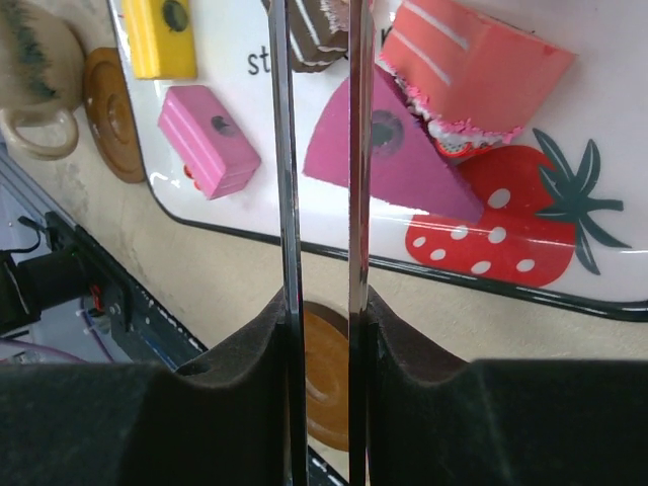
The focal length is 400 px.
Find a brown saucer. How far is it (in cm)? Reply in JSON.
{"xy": [106, 100], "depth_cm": 33.7}
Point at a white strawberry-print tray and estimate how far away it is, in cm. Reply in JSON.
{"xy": [559, 238], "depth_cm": 15.6}
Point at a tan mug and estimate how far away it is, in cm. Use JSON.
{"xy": [42, 55], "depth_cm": 31.0}
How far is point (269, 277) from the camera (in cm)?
28.6
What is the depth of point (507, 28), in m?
0.109
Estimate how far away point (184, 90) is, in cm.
24.2
